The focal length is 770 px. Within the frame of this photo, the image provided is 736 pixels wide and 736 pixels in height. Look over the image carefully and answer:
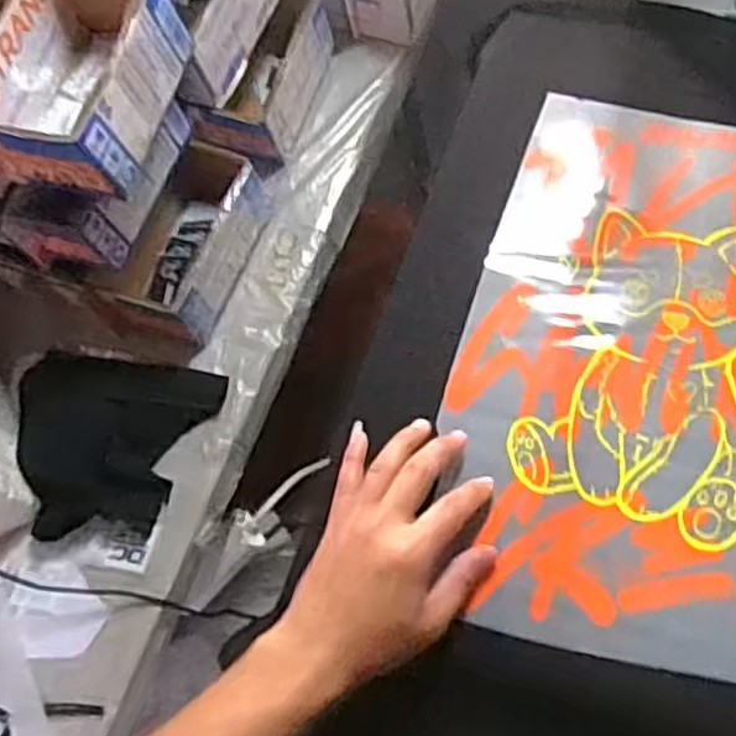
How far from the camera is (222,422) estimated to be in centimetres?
71.3

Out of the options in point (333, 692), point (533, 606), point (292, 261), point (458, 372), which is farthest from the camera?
point (292, 261)

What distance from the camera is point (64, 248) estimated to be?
657mm

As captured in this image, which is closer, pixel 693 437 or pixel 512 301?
pixel 693 437

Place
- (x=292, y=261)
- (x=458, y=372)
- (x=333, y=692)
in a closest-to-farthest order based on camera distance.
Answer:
(x=333, y=692)
(x=458, y=372)
(x=292, y=261)

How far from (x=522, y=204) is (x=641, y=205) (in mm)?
92

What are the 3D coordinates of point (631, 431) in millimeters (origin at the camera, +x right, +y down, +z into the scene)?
(182, 43, 509)

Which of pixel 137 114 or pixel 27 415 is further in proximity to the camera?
pixel 27 415

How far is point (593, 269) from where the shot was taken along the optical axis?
1.820 feet

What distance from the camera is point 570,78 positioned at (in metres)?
0.623

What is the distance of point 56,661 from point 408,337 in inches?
14.71

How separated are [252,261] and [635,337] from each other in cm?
38.0

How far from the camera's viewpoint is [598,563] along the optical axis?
48.7cm

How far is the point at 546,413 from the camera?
0.525m

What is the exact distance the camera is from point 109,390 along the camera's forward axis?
72.0 cm

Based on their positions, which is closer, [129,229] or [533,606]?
[533,606]

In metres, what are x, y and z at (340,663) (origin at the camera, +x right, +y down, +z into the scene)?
(-0.011, 0.162, 0.443)

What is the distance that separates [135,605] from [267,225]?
0.349 metres

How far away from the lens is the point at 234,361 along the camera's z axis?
72.6 centimetres

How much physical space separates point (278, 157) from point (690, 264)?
16.53 inches

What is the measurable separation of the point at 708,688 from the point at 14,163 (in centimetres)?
59.0

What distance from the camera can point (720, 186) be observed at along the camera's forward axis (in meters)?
0.555

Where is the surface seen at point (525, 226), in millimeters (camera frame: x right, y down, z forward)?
(122, -108, 576)
